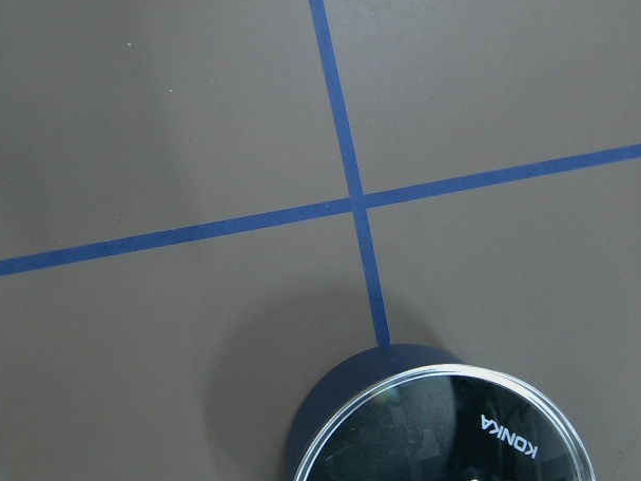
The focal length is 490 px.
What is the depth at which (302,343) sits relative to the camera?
1.122 feet

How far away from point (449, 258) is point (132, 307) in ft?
0.734

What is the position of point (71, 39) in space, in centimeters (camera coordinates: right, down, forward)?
(-16.6, -13.4, 32.2)

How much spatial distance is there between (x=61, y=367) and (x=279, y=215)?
0.579 feet

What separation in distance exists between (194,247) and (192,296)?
3.4cm

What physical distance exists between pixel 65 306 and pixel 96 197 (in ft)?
0.245

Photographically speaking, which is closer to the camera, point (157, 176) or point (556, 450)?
point (556, 450)

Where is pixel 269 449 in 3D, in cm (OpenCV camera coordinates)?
(-3.5, 14.5, 33.9)

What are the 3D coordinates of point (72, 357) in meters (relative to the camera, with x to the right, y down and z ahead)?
(-0.165, 0.077, 0.323)

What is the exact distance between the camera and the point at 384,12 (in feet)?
1.144

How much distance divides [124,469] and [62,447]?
4.3cm

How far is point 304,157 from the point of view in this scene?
34.2cm

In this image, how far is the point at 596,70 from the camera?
14.53 inches

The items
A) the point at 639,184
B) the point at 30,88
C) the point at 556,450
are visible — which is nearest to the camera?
the point at 556,450

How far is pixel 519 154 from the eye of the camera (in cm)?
36.2

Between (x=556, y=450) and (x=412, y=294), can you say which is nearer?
(x=556, y=450)

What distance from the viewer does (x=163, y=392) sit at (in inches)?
13.01

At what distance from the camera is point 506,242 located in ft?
1.183

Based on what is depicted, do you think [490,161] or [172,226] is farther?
[490,161]

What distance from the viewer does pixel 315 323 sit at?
0.343 m

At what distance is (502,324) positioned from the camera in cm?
36.0

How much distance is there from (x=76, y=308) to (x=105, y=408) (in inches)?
2.75

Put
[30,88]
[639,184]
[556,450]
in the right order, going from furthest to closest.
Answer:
1. [639,184]
2. [30,88]
3. [556,450]
